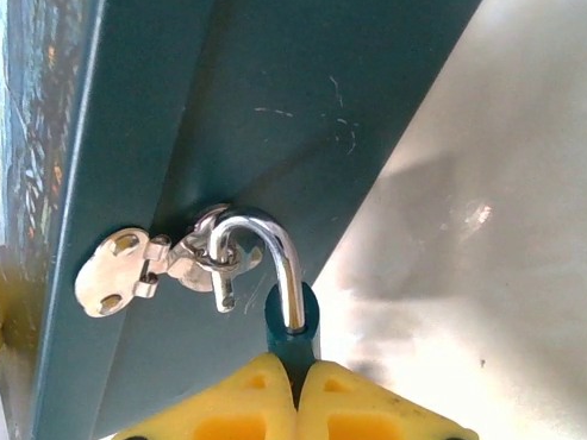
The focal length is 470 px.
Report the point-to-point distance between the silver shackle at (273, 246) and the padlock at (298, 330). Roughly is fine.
~2 cm
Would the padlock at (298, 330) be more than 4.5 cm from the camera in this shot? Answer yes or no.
yes
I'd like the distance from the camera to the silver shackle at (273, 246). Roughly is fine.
~9 cm
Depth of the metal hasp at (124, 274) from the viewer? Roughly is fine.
~9 cm
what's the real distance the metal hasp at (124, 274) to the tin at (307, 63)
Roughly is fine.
~5 cm
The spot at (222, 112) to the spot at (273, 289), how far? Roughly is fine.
~4 cm
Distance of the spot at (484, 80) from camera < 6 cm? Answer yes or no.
no
